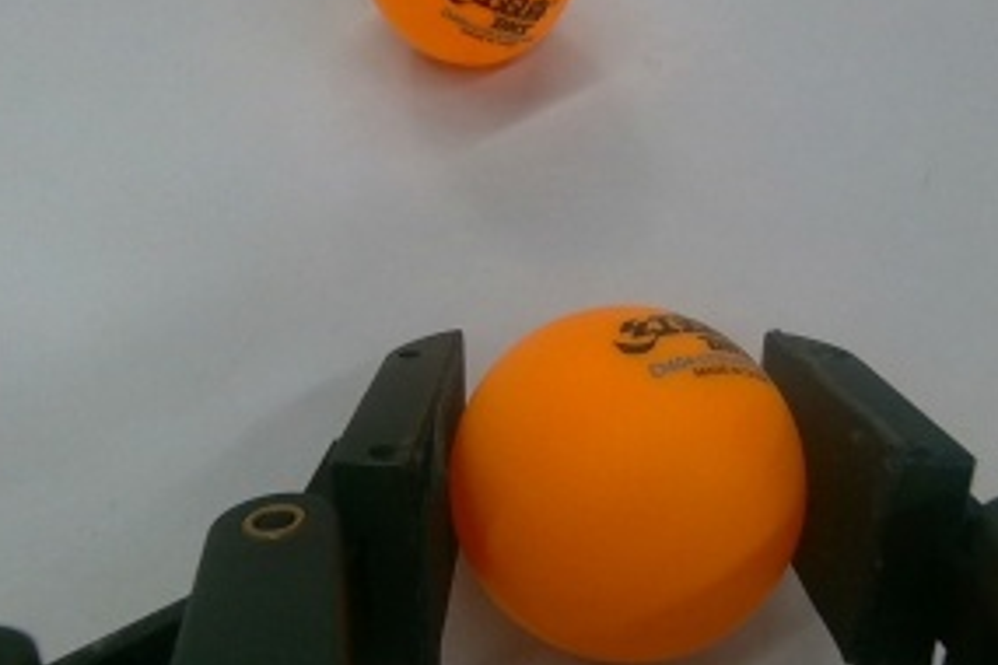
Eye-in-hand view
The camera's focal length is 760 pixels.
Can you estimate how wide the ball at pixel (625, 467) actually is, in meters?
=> 0.033
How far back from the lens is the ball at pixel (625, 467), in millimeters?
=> 64
